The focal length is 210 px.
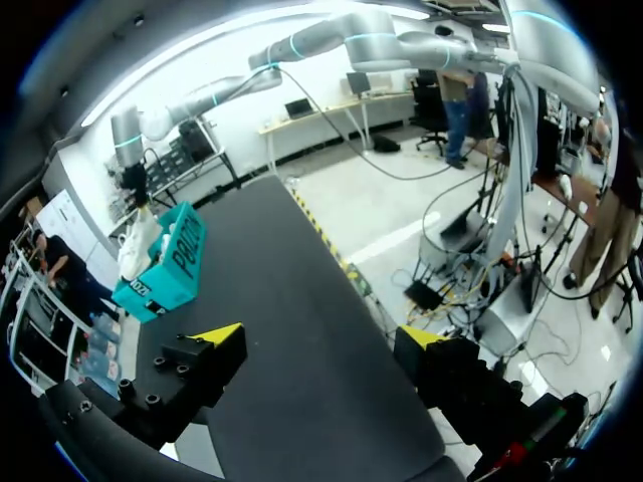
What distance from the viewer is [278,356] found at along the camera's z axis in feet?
1.20

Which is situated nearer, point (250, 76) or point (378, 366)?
point (378, 366)

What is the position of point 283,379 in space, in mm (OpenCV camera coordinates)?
(-68, 243, 330)

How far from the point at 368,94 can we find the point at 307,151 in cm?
142.0

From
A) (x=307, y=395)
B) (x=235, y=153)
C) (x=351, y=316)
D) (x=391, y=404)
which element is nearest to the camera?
(x=391, y=404)

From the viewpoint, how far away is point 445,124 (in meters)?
2.13

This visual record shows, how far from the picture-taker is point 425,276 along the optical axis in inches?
42.86

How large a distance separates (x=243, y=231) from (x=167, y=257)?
29.7 cm

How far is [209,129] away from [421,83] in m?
3.00

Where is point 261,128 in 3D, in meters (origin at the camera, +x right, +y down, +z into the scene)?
(-0.850, -1.700, 2.631)

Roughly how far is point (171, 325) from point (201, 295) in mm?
141

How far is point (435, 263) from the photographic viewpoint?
1.01 metres

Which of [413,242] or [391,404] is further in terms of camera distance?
[413,242]

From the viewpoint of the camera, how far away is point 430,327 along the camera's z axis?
0.89 metres

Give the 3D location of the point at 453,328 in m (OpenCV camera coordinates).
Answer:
(0.637, 0.397, 0.820)

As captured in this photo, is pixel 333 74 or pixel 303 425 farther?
pixel 333 74

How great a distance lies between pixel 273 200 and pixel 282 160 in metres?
2.77

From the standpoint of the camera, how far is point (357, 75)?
2.40 meters

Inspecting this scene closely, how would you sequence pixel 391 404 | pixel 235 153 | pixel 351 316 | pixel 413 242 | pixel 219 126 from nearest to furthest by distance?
pixel 391 404 < pixel 351 316 < pixel 413 242 < pixel 219 126 < pixel 235 153

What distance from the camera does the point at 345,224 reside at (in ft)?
6.11

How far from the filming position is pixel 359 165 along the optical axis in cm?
264.3

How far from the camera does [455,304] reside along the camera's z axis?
0.90 metres

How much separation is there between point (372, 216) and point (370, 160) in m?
1.27
